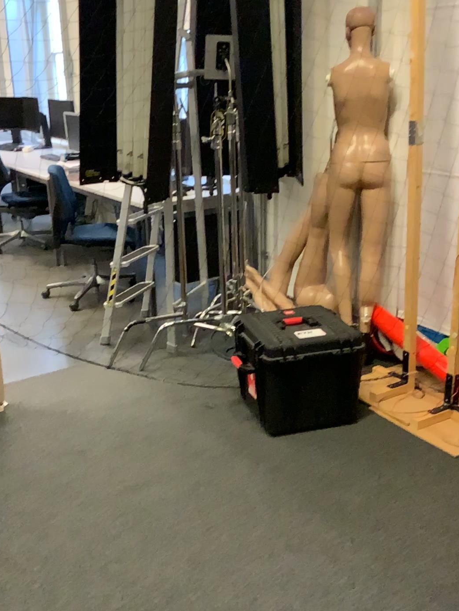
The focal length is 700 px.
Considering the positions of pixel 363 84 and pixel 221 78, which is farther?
pixel 221 78

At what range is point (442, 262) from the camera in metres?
3.30

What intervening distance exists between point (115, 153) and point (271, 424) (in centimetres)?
162

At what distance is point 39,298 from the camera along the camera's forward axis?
4.69 metres

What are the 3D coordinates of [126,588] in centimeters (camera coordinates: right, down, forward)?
(-31, 86, 212)

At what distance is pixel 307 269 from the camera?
4.01 meters

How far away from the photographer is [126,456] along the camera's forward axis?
287 cm

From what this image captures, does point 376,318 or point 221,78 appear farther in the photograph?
point 221,78

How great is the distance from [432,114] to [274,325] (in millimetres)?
1226

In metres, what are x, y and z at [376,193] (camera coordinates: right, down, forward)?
(0.73, -0.55, 3.48)

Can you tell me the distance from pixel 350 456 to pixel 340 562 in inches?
25.9

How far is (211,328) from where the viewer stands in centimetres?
418

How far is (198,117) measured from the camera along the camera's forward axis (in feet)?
13.2

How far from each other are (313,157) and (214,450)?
6.55ft

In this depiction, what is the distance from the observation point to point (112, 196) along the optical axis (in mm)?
3747

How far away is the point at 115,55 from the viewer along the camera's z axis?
11.2 ft

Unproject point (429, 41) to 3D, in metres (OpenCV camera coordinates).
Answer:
(0.93, -1.23, 3.29)

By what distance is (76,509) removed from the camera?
2.51 metres

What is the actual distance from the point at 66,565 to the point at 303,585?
75cm

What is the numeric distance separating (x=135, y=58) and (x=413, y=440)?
7.22 feet
